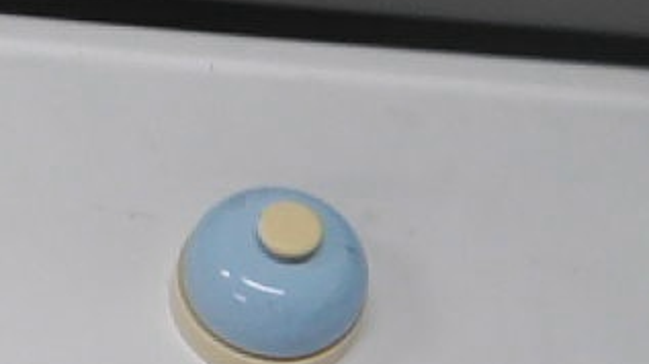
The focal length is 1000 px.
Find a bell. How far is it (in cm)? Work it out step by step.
Pixel: (273, 283)
Edge pixels: (177, 284), (367, 284)
Span in the image = 367 - 177 = 190 px
Physical span ≈ 6.0 cm
Distance = focal length * physical span / span in the image = 1000 * 6.0 / 190 = 31.6 cm
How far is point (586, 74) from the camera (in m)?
0.404
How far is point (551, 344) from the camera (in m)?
0.340
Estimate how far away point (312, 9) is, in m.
0.398
